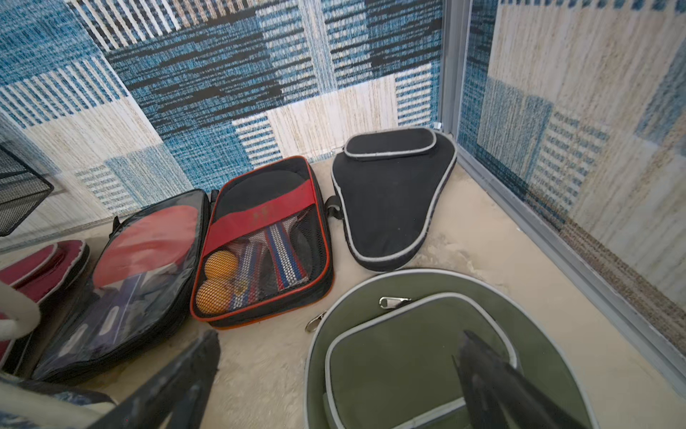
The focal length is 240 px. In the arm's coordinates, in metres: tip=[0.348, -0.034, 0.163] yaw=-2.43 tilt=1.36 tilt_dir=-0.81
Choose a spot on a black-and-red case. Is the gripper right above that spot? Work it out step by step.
Black-and-red case: pixel (265, 270)
Going straight down, the gripper lands: below the image
Error right in the image ≈ -0.118 m
Error up in the image ≈ 0.140 m
Image right, in the arm's axes = (cos(yaw), sin(yaw)) = (cos(-2.43), sin(-2.43)) = (-0.757, -0.653)
Image up, in the arm's axes = (-sin(yaw), cos(yaw)) = (0.653, -0.757)
Move = error right * image right + error up * image up = -0.118 * (-0.757, -0.653) + 0.140 * (0.653, -0.757) = (0.181, -0.029) m
Target = tip + move = (0.348, -0.034) + (0.181, -0.029) = (0.529, -0.063) m
Distance to move = sqrt(0.181^2 + (-0.029)^2) = 0.183 m
Lined up (within 0.02 m)? 0.183 >= 0.02, so no
